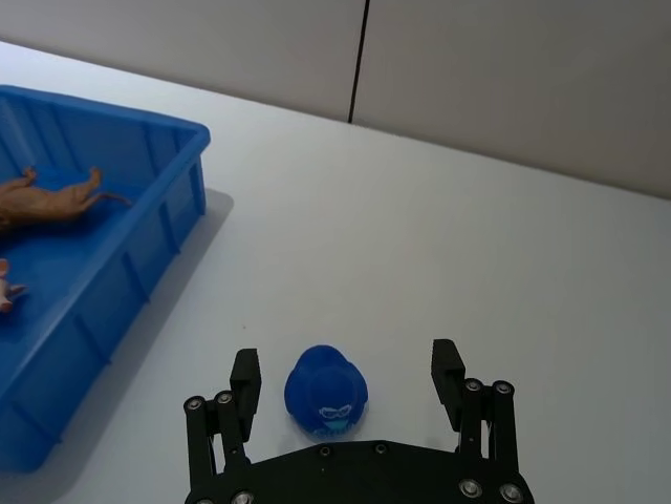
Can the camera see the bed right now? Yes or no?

No

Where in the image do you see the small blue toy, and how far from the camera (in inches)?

326,391, 8.5 in

